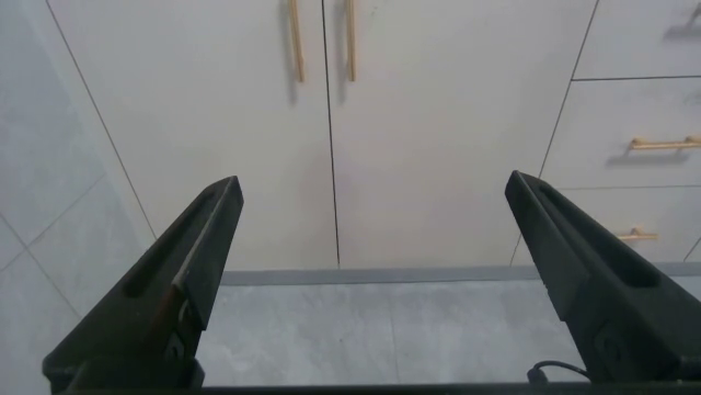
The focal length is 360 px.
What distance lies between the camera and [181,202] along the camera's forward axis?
730 millimetres

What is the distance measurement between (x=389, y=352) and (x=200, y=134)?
0.61 m

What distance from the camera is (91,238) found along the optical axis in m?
0.64

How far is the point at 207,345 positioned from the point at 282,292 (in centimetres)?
21.4

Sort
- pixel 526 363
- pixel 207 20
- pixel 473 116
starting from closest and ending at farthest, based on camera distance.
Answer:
1. pixel 207 20
2. pixel 473 116
3. pixel 526 363

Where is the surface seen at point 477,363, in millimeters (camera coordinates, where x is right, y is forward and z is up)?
(282, 790, -364)

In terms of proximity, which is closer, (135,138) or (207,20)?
(207,20)

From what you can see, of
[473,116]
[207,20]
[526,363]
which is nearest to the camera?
[207,20]

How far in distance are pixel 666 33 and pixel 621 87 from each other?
0.09 m

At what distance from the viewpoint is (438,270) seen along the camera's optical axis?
3.088ft

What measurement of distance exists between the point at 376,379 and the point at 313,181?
448 mm

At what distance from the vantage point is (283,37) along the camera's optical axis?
1.794 feet

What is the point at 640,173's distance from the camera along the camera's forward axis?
72.6 centimetres

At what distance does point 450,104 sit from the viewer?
0.62 metres

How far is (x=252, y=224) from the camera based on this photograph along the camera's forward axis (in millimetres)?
771

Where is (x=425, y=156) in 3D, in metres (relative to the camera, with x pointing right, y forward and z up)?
(0.143, 0.680, 0.084)

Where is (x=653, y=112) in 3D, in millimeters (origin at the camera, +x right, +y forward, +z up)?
(556, 647, 161)

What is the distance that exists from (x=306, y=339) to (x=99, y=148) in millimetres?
588

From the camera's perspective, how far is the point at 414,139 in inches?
25.92

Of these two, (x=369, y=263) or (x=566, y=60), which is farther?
(x=369, y=263)

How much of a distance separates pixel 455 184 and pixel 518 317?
411 mm

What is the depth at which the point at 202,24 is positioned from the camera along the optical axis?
53.3 centimetres

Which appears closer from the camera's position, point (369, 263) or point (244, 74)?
point (244, 74)
